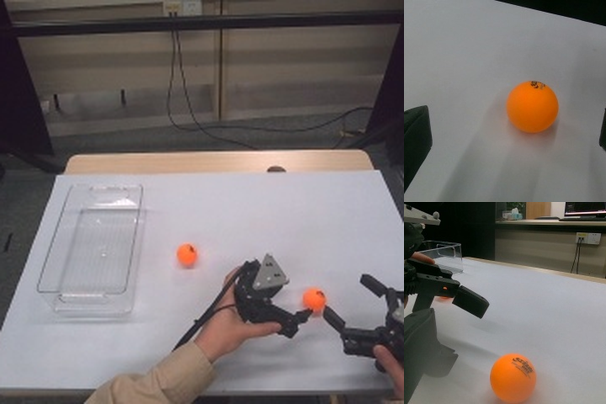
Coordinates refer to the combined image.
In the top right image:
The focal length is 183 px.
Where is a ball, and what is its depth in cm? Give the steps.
Pixel: (533, 107)
Edges: (506, 106), (558, 106)
Span in pixels = 558 - 506 = 52 px
Real span ≈ 3.8 cm
Depth = focal length * real span / span in pixels = 183 * 3.8 / 52 = 13.4 cm
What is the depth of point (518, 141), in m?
0.147
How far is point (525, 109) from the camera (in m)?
0.127
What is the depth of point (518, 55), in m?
0.227
